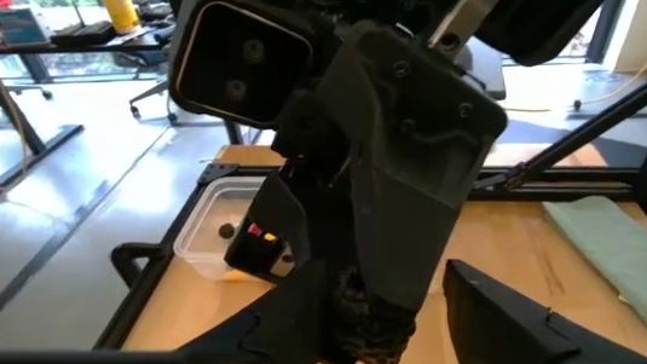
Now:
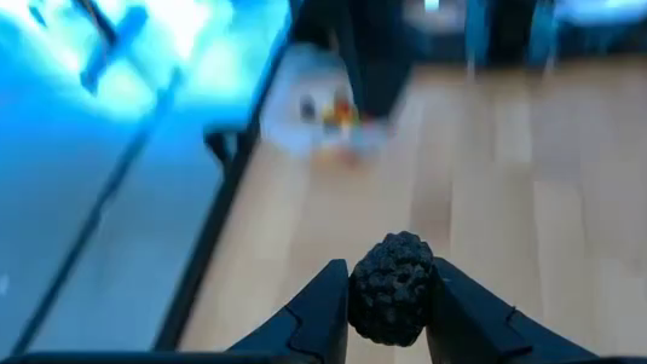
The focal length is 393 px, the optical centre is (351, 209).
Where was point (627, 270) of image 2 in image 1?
out of view
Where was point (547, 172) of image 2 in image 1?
hidden
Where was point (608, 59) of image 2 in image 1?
[494, 204]
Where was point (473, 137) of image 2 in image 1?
hidden
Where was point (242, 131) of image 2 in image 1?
[155, 249]
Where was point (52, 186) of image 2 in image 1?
out of view
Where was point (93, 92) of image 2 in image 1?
[0, 200]
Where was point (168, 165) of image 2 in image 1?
[71, 282]
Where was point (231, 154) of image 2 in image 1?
[143, 270]
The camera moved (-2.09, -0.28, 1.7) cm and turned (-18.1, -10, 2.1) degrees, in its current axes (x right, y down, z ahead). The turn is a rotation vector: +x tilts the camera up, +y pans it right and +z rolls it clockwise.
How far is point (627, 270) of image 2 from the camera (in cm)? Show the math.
Same point in image 1: out of view, so can't triangulate
Depth ~ 38.8 cm
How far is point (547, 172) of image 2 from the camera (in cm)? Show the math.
Same point in image 1: hidden, so can't triangulate
Depth ~ 46.5 cm
